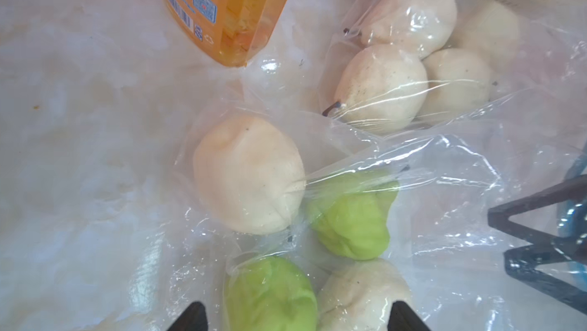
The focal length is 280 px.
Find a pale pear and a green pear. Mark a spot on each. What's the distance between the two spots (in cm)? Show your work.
Pale pear: at (359, 308), depth ≈ 19.1 cm
Green pear: at (271, 317), depth ≈ 16.9 cm
Difference in the image plane ≈ 5.8 cm
Depth difference = 19.1 - 16.9 = 2.2 cm
Distance = sqrt(difference in the image plane^2 + depth difference^2) = sqrt(5.8^2 + 2.2^2) = 6.2 cm
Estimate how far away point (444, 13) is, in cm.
24.8
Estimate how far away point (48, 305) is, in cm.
18.3
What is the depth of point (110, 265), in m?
0.198
